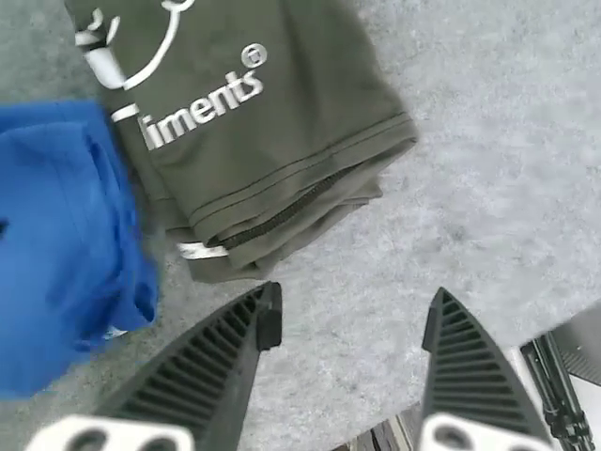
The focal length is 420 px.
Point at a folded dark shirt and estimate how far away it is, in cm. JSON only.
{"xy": [254, 122], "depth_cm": 25.0}
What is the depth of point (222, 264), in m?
0.246
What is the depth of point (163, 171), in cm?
23.8
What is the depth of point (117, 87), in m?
0.236
